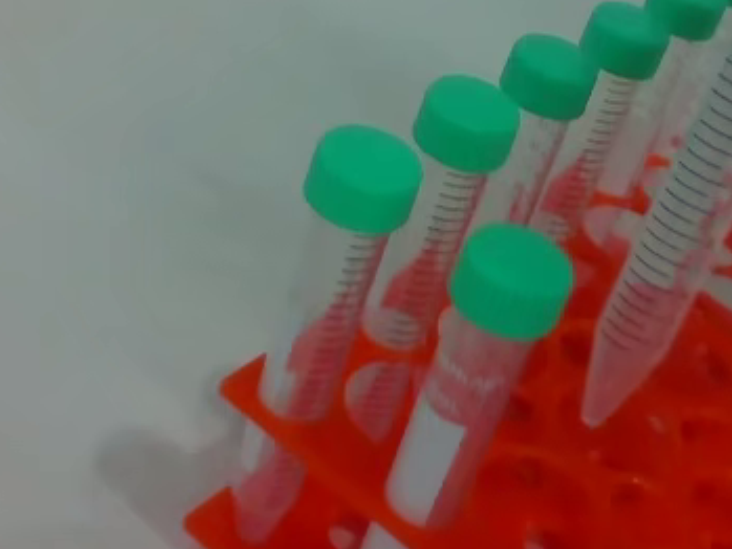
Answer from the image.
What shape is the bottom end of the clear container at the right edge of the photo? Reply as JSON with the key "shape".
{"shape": "conical"}

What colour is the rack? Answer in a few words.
Bright red

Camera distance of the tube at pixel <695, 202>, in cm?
About 28.1 centimeters

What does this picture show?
Several clear, graduated tubes with green caps stand in a red rack on a pale surface, with another pointed tube above the rack at the right.

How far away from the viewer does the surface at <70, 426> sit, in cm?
About 32.0 centimeters

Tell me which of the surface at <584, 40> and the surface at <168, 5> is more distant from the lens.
The surface at <168, 5>

